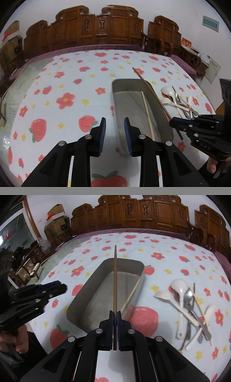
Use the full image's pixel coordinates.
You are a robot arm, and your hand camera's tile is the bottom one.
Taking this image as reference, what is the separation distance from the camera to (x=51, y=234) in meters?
1.186

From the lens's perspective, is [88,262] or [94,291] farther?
[88,262]

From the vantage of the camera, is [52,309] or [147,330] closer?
[147,330]

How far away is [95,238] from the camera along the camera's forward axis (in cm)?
60.4

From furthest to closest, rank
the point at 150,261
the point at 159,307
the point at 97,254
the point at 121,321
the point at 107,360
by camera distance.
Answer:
the point at 97,254, the point at 150,261, the point at 159,307, the point at 107,360, the point at 121,321

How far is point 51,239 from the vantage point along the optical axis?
1.165 meters

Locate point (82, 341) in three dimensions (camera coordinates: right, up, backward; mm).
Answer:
(-30, -47, -71)

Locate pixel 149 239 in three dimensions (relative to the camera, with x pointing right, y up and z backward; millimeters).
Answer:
(199, 300, -416)

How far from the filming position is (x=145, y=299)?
0.211 metres

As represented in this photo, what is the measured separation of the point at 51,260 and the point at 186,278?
2.917 feet

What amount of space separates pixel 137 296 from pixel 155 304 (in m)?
0.050

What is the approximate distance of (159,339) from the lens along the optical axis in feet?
0.207

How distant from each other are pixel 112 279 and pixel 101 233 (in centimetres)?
109.8

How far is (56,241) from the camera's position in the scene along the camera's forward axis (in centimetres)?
126.6

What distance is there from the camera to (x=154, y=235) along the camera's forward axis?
18.04 inches

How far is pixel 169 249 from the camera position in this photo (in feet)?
1.081

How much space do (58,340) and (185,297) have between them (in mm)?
353

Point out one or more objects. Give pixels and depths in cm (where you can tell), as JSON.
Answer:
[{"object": "dark brown chopstick", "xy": [115, 275]}, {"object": "pale wooden chopstick", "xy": [130, 294]}, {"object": "grey metal tray", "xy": [80, 301], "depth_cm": 20.7}]
